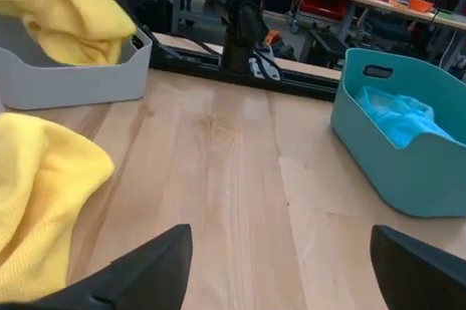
[request] Where should a robot be, right or left of the teal basket at <421, 176>, to pull it away from the side edge of the picture it's nearest?
[reply] Left
[request] Measuring x from the photo's centre, increasing to the right, is the teal basket at <421, 176>'s horizontal error positive or negative?
[reply] Positive
[request] Which way, left or right, should you tell someone standing in front of the camera and facing it to turn so the grey basket at <39, 83> is straight ahead?
[reply] Right
